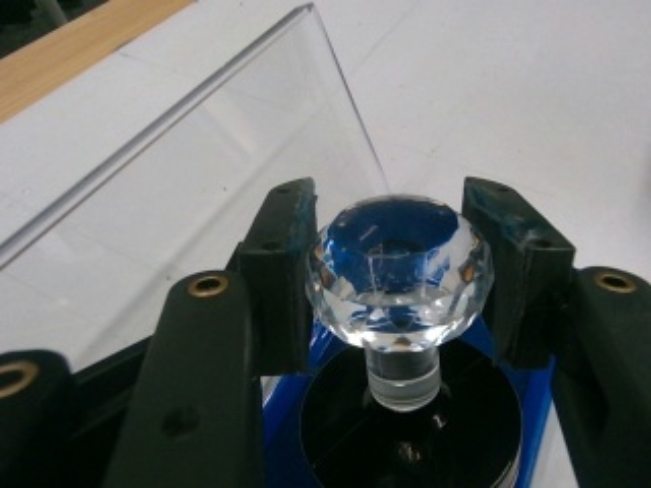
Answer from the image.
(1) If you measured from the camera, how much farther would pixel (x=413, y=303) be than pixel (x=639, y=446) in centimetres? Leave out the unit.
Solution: 3
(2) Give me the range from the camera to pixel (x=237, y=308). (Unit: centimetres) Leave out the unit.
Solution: 7
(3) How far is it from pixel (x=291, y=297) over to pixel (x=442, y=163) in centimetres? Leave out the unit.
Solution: 16
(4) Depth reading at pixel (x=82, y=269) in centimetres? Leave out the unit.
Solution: 20
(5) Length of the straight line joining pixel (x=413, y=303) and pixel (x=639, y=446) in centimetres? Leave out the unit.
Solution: 4
